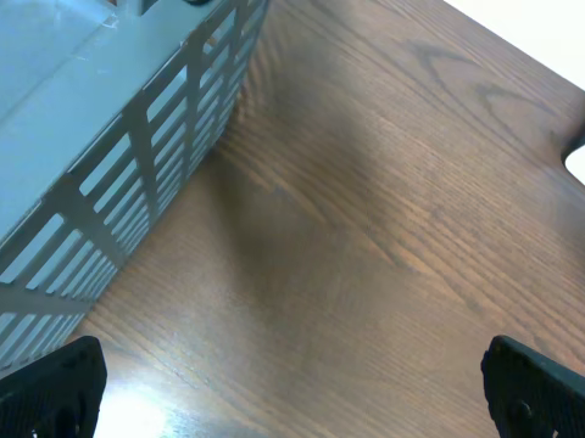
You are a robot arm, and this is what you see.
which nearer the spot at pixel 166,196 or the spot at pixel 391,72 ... the spot at pixel 166,196
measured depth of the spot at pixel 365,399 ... 345 mm
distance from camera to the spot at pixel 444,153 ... 439 mm
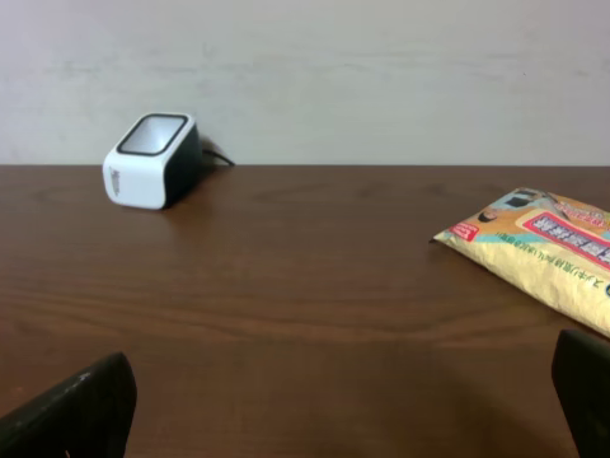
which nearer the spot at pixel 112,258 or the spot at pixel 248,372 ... the spot at pixel 248,372
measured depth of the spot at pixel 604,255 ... 324 mm
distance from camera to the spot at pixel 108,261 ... 436 mm
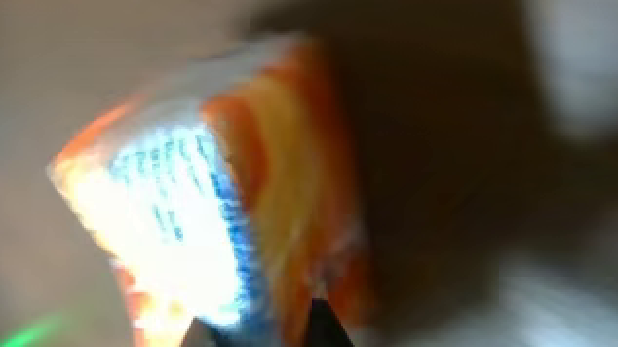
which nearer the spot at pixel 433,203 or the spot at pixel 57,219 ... the spot at pixel 433,203
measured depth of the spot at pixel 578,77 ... 83 mm
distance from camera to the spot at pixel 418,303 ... 114 mm
